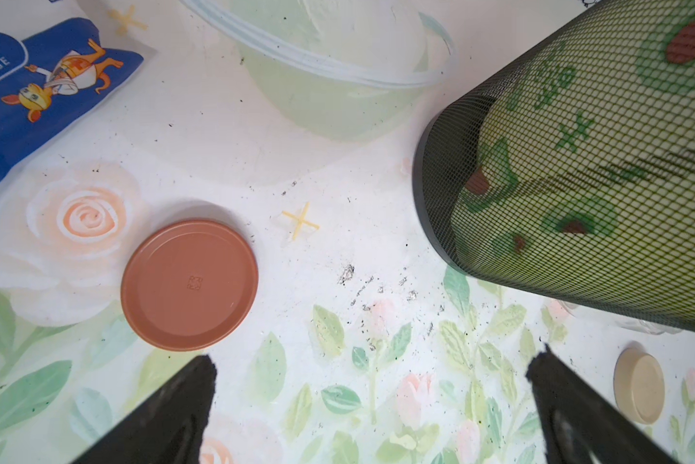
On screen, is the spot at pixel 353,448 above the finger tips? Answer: No
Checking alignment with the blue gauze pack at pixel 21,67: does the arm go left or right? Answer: Left
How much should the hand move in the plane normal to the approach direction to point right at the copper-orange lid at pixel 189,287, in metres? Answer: 0.124 m left, 0.062 m down
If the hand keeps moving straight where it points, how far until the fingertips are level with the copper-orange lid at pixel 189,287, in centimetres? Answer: 10.2 cm
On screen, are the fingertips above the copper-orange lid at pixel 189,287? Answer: No
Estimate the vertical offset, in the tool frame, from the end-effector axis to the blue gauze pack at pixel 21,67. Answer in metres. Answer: 0.064 m up
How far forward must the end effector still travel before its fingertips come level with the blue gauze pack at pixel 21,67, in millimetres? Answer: 123 mm
